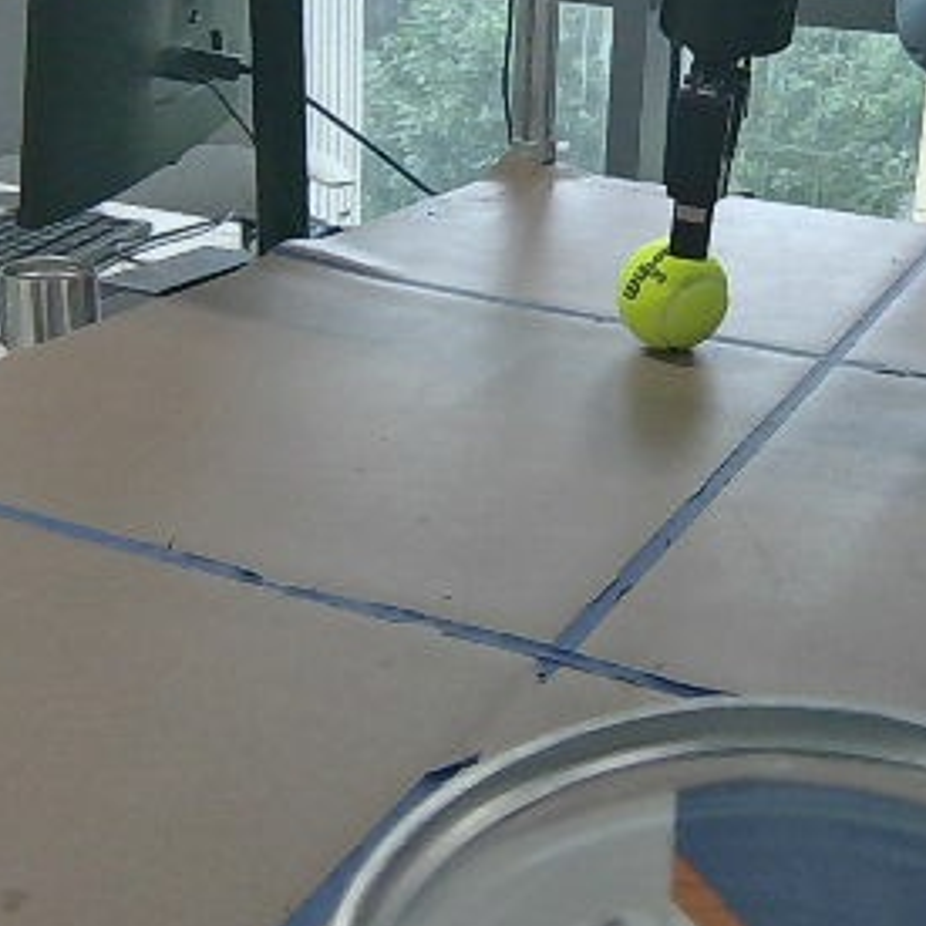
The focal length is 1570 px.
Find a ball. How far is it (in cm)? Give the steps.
Pixel: (671, 294)
Edges: (620, 278), (720, 317)
Span in the image = √((720 - 620)² + (317 - 278)²) = 107 px
Physical span ≈ 6.4 cm
Distance = focal length × physical span / span in the image = 1570 × 6.4 / 107 = 93.9 cm
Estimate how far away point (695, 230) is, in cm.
88.0
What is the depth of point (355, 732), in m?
0.530
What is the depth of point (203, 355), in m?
0.884
